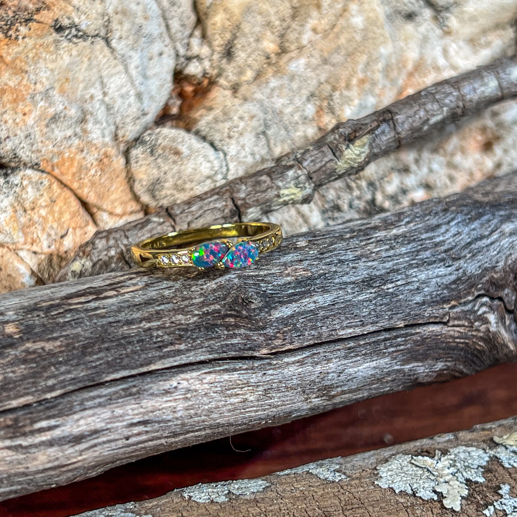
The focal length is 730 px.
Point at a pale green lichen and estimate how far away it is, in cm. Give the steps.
Position in the image: (435, 474)
Opposite edges: (375, 482), (482, 470)
Apparent size = sqrt((482 - 375)^2 + (482 - 470)^2) = 108 px
Actual size: about 1.4 cm
Distance = focal length * actual size / apparent size = 730 * 1.4 / 108 = 9.5 cm
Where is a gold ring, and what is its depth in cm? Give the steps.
Position in the image: (209, 246)
Opposite edges: (132, 256), (280, 237)
Apparent size = sqrt((280 - 132)^2 + (256 - 237)^2) = 149 px
Actual size: about 2.1 cm
Distance = focal length * actual size / apparent size = 730 * 2.1 / 149 = 10.3 cm
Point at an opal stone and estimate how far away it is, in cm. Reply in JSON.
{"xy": [209, 254], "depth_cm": 9.8}
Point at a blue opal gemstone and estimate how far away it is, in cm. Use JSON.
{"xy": [241, 255], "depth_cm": 9.9}
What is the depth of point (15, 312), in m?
0.091
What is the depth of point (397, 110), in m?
0.116
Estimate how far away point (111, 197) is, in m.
0.116
